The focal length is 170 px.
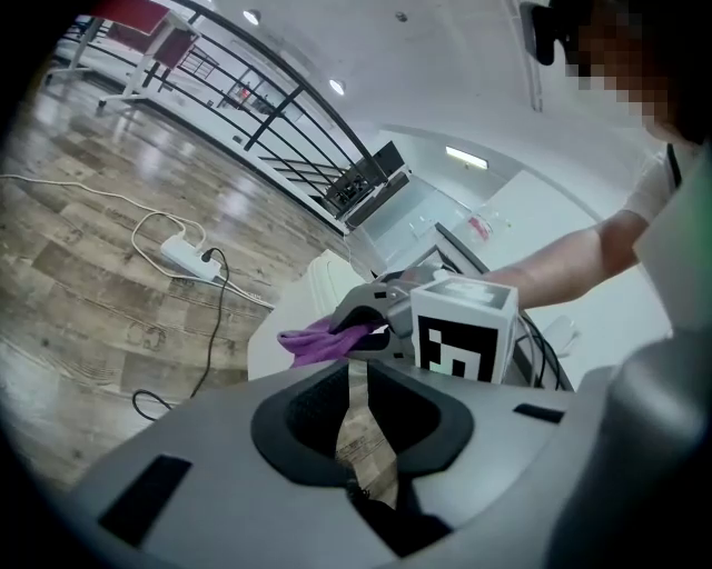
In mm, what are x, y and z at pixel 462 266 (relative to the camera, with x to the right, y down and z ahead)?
(409, -48, 590)

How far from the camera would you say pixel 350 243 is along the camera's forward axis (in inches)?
98.80

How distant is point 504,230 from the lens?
101.0cm

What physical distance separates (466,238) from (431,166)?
405.6 cm

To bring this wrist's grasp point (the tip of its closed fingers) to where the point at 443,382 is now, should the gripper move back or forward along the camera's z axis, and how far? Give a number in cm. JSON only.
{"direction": "back", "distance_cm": 4.0}

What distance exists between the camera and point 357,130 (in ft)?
12.99

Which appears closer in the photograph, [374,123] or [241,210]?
[241,210]

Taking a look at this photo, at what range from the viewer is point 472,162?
2614 millimetres

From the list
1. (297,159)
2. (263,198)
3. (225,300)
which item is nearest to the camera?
(225,300)

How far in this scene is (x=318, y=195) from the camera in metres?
3.21

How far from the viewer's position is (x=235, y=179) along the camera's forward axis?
102.3cm

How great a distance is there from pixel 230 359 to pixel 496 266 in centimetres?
162.2

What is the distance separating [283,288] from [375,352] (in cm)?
72.4

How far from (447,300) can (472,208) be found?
14.536 ft

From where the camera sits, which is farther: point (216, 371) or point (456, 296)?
point (216, 371)

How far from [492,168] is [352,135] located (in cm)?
279.7

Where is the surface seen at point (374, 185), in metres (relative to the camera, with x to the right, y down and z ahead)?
(0.243, -1.265, 2.104)

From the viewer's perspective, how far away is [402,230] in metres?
4.14

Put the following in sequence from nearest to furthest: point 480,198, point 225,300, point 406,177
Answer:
point 225,300 → point 406,177 → point 480,198

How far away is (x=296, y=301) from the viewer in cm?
35.4

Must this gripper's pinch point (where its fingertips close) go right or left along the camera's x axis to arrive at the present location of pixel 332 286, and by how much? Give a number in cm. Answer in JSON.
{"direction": "left", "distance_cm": 5.4}

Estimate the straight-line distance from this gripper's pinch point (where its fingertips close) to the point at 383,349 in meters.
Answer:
0.07

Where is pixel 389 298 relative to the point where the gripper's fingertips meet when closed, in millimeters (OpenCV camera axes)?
(22, -36, 39)

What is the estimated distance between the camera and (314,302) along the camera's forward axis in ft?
0.97

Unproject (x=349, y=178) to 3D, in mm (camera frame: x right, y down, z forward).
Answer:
(-128, -1983, 3051)

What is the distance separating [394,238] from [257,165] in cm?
345.3

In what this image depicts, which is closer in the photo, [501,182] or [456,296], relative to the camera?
[456,296]
